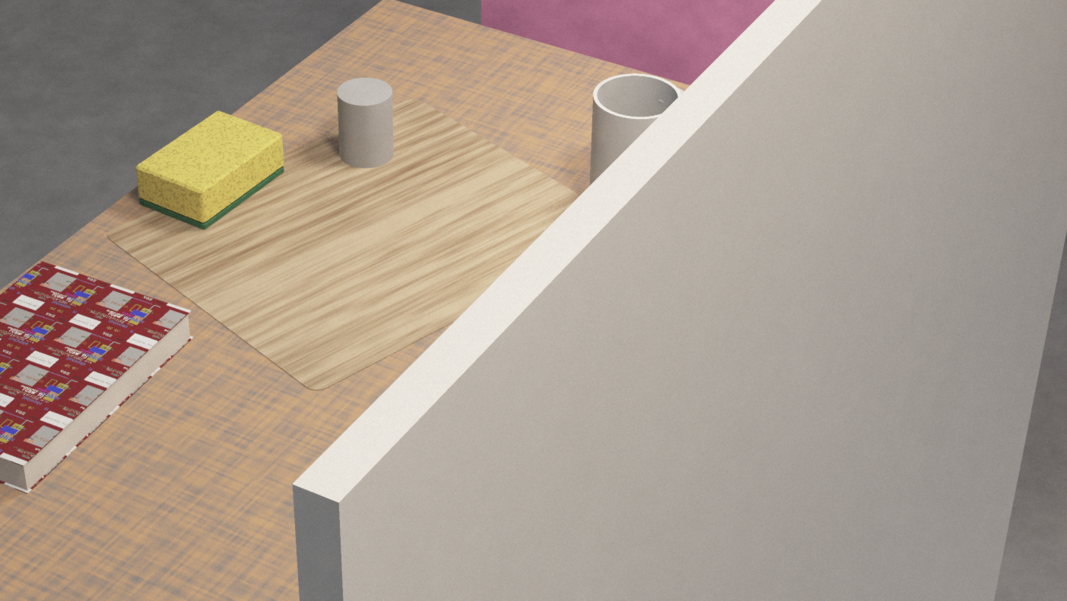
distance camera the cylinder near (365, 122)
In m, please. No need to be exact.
1.8 metres.

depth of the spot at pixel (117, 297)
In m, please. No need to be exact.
1.7 metres.

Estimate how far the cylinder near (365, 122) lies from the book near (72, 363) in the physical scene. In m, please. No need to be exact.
0.4 metres.

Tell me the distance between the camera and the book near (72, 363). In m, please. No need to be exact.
1.6 metres.

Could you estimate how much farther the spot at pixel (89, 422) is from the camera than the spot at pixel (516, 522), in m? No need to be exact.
0.6 metres.

